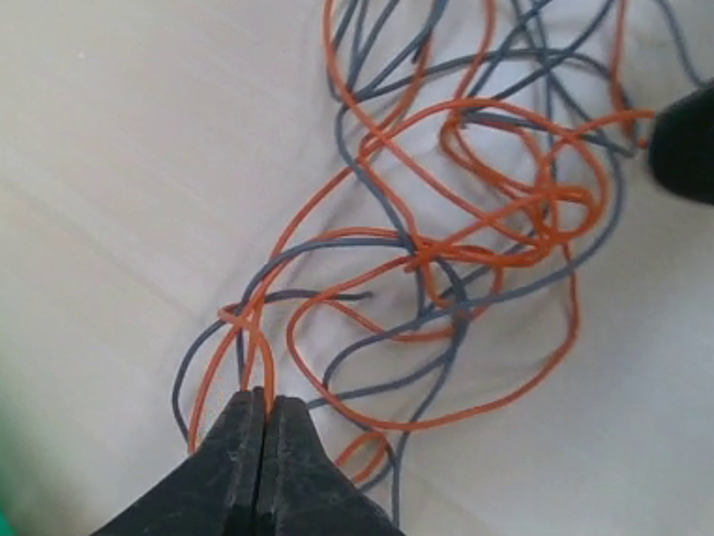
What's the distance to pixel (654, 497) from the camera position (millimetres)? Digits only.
208
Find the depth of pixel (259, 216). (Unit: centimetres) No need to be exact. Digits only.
22
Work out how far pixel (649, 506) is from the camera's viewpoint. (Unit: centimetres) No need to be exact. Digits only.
21
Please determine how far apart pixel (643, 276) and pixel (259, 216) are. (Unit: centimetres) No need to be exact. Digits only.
11
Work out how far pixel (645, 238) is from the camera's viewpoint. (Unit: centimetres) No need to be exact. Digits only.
21
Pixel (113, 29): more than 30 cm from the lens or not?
no
